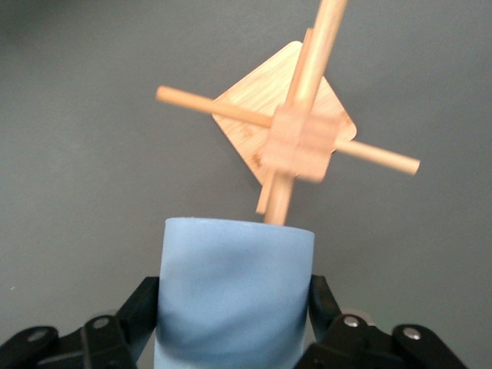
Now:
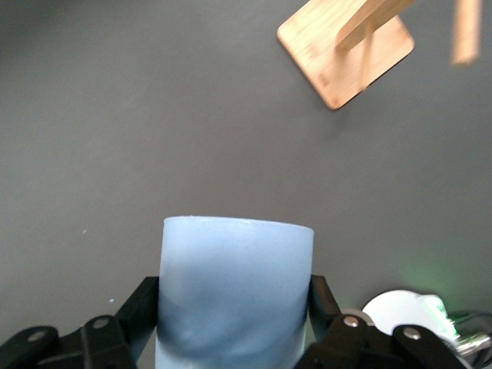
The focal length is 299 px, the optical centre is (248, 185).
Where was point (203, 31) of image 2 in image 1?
[132, 100]
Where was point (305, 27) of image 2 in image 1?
[238, 104]
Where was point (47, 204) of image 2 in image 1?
out of view
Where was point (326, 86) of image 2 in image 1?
[259, 168]
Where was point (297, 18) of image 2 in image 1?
[230, 95]
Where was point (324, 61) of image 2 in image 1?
[258, 141]
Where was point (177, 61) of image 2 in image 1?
[106, 129]
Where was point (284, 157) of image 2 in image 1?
hidden
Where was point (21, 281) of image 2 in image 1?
out of view
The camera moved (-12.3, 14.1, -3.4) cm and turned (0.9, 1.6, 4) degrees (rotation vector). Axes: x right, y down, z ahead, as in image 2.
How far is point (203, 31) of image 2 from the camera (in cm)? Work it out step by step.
Match in image 1: (132, 100)
Lens distortion: small
With the camera's turn undone = (132, 100) rotated by (-0.9, -1.6, -4) degrees = (117, 113)
Parallax in x = 117 − 203 = -86 px
Pixels from centre = 117 − 248 = -131 px
Depth = (focal length × move right − pixels from centre × move ahead) / parallax = (299 × (-12.3) − (-131) × (-3.4)) / (-86) = (-3677.7 − 445.4) / (-86) = -4123.1 / (-86) = 47.9 cm
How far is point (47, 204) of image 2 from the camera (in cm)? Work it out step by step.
Match in image 1: out of view, so can't triangulate
Depth ≈ 55.2 cm
